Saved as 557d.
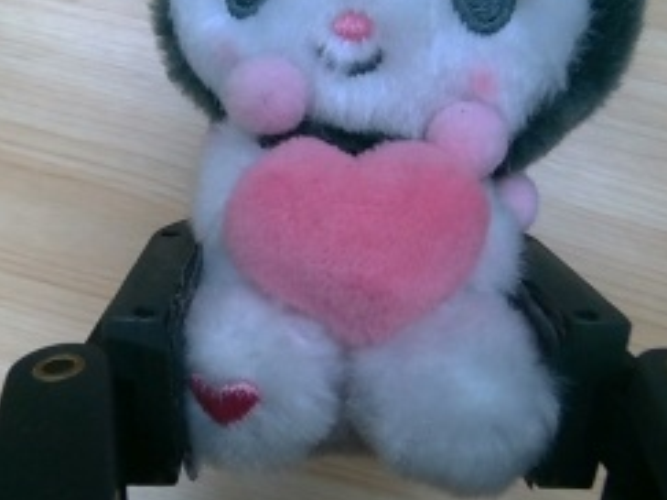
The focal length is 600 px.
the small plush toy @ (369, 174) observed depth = 66 mm.
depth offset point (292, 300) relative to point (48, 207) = -69 mm.
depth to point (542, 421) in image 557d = 73 mm.
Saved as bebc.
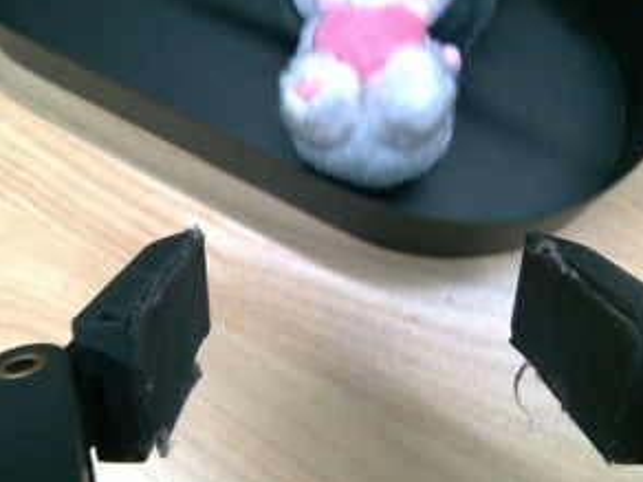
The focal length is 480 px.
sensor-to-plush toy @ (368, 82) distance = 138 mm.
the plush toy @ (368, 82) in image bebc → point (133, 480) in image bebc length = 134 mm.
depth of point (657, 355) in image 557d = 76 mm.
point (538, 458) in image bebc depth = 140 mm.
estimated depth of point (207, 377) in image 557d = 72 mm.
